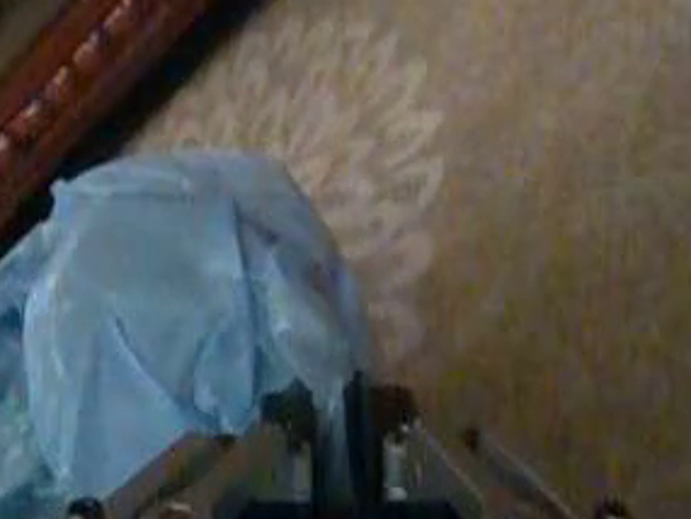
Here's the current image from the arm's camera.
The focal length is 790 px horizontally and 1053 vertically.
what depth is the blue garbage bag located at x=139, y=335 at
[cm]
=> 23.1cm
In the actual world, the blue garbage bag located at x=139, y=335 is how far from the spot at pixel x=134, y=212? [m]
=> 0.036m
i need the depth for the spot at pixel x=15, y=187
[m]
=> 0.751m
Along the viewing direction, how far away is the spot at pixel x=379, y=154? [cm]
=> 61.7cm
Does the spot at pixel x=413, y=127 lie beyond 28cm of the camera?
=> Yes
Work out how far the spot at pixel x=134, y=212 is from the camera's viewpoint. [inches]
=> 9.9in
